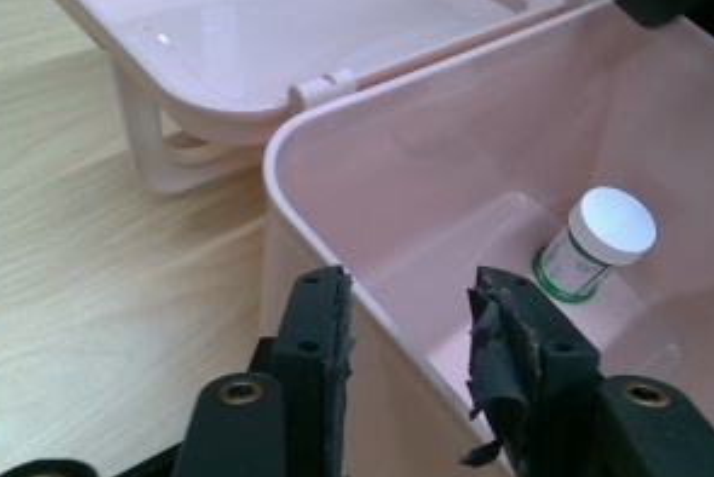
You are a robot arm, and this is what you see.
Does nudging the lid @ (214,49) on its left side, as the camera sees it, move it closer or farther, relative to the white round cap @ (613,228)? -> closer
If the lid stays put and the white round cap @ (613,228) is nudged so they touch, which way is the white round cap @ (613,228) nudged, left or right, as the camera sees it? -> left
